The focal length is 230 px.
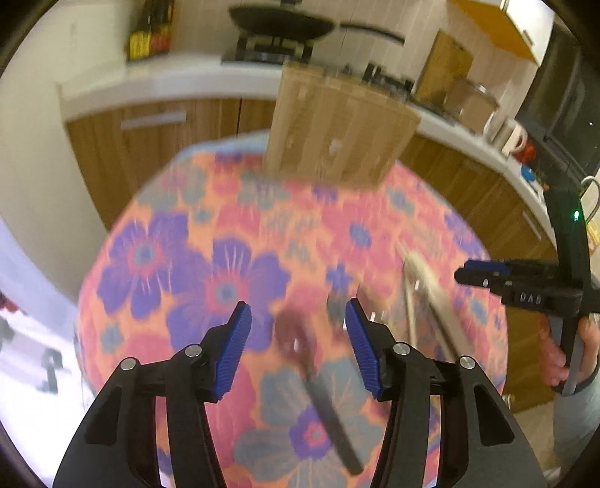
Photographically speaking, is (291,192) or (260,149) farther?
(260,149)

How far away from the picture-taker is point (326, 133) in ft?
0.83

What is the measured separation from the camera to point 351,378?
6.96 inches

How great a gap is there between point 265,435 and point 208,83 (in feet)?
1.60

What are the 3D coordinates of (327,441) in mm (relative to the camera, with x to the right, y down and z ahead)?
(22, 157, 139)

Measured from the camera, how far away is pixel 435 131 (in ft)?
1.61

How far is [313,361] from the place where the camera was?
18.0 centimetres

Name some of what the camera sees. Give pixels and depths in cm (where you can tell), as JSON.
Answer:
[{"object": "floral tablecloth", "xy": [187, 262], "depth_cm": 20.2}, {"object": "stove", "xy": [275, 51], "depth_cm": 47.0}, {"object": "white counter", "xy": [168, 78], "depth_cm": 27.1}, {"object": "spoon", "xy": [300, 345], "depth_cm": 18.6}, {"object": "white kettle", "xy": [506, 135]}]

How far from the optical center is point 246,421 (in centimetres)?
13.7

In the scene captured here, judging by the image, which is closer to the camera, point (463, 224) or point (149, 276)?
point (149, 276)

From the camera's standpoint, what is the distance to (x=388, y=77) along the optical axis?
1.987ft

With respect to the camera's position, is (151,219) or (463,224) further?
(463,224)

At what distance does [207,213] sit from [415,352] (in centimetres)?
23.8

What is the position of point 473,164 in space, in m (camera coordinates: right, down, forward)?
(0.649, -0.316, 0.640)

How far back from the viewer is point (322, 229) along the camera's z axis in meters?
0.27

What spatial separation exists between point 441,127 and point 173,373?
710mm

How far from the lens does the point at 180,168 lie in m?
0.27

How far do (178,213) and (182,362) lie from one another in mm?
204
